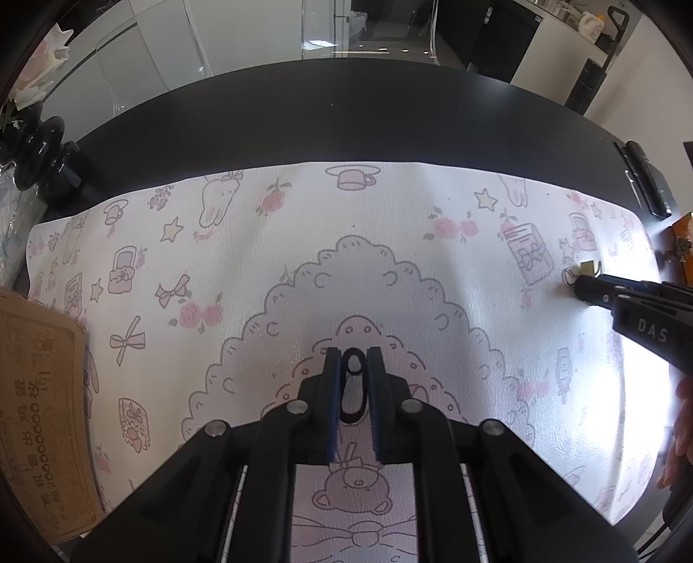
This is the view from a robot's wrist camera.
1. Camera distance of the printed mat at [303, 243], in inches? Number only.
5.9
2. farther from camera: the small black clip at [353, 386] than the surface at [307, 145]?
no
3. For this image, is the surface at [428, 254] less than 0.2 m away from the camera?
yes
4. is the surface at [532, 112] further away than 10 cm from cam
yes
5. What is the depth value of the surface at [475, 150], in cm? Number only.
17.9
